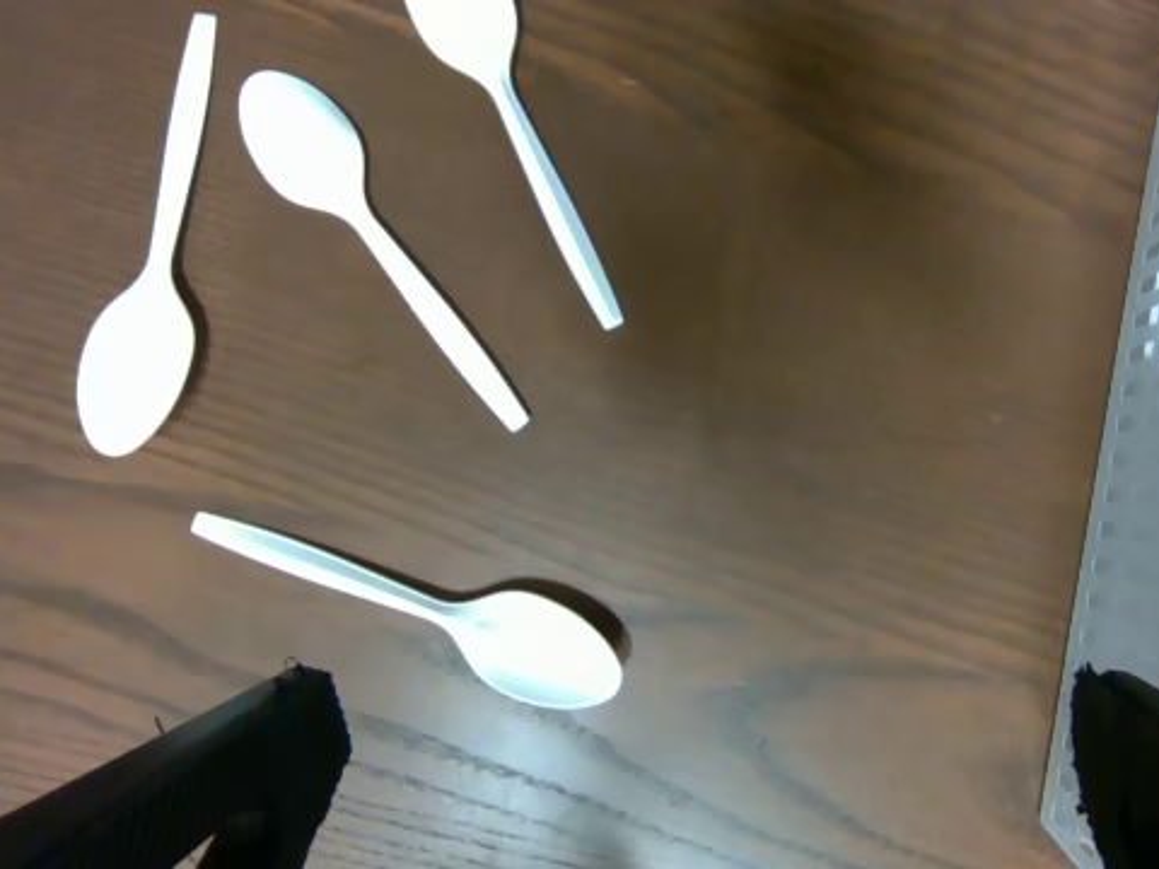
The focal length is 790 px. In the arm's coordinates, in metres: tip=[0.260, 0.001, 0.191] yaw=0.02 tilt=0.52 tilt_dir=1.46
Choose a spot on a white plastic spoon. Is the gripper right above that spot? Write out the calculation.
White plastic spoon: pixel (138, 351)
Where the gripper would land: (656, 555)
Error right in the picture ≈ -0.190 m
Error up in the picture ≈ 0.072 m
Picture right, in the arm's axes = (cos(yaw), sin(yaw)) = (cos(0.02), sin(0.02)) = (1.000, 0.020)
Picture up, in the arm's axes = (-sin(yaw), cos(yaw)) = (-0.020, 1.000)
Move = error right × picture right + error up × picture up = -0.190 × (1.000, 0.020) + 0.072 × (-0.020, 1.000) = (-0.191, 0.068) m
Target = tip + move = (0.260, 0.001) + (-0.191, 0.068) = (0.069, 0.069) m
Length of the move = √((-0.191)² + 0.068²) = 0.203 m
Lined up (within 0.02 m)? 0.203 ≥ 0.02, so no
